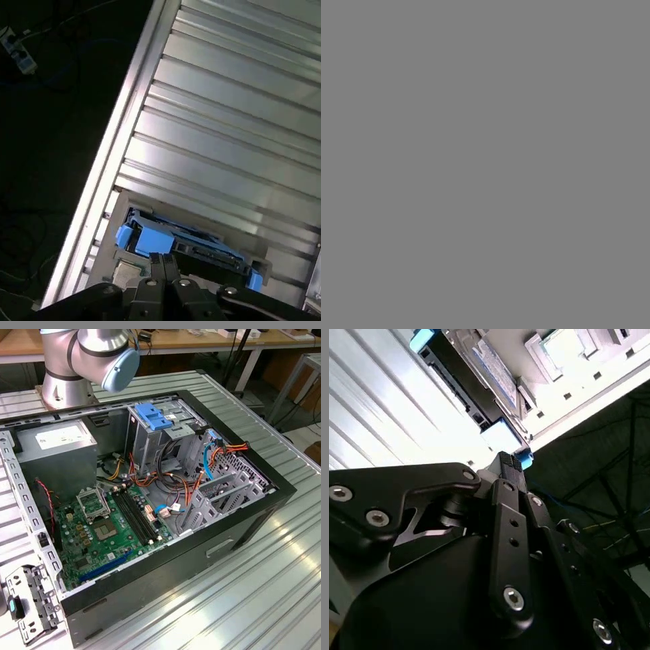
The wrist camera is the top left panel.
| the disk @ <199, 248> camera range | 214 mm |
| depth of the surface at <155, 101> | 374 mm |
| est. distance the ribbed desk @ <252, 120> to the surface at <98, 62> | 996 mm |
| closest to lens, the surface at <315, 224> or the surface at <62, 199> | The surface at <315, 224> |
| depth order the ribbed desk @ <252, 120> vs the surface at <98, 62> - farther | The surface at <98, 62> |
